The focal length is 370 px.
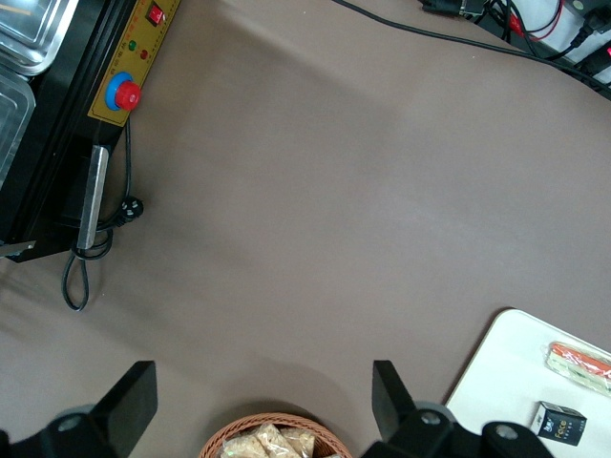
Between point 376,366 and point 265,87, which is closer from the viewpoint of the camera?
point 376,366

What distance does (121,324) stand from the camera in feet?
1.967

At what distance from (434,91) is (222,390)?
0.582 metres

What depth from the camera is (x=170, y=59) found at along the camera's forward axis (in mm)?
548

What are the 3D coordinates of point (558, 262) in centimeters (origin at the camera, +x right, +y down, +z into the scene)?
(39.7, 4.6, 58.4)

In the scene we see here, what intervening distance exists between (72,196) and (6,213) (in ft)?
0.336

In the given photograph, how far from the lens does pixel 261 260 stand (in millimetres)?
587

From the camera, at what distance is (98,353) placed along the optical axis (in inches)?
23.85

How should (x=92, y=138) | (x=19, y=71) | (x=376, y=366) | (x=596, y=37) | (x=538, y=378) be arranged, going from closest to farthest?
(x=376, y=366) → (x=19, y=71) → (x=92, y=138) → (x=596, y=37) → (x=538, y=378)

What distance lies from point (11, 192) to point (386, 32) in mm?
528

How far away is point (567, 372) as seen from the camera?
0.588m

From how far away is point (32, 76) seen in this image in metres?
0.404

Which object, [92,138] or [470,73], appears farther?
[470,73]

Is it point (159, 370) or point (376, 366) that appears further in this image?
point (159, 370)

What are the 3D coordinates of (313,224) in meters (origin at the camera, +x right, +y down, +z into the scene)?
(0.008, -0.015, 0.580)

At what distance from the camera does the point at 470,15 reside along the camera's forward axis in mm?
532

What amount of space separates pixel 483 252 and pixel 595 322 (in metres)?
0.220

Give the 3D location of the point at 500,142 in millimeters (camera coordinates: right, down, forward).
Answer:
(294, -140, 562)

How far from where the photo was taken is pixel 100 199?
1.616 ft

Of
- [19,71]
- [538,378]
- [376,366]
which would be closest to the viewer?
[376,366]

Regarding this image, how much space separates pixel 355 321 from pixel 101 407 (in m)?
0.519

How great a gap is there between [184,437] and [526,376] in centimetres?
57.6

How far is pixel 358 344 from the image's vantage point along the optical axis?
0.601m
